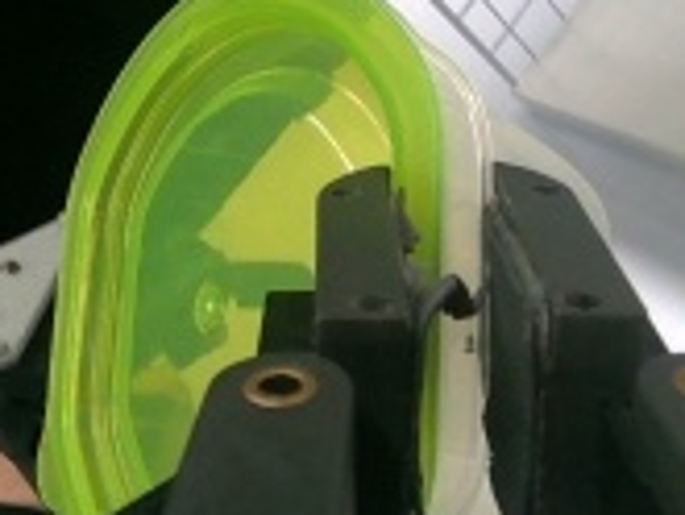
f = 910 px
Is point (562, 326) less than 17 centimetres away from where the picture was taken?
Yes
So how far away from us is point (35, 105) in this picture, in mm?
1151 millimetres
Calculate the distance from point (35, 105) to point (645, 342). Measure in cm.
116.8 centimetres
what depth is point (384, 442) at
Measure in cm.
8.3 centimetres
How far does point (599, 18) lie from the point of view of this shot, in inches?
16.2 inches
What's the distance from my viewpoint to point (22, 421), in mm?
318 millimetres
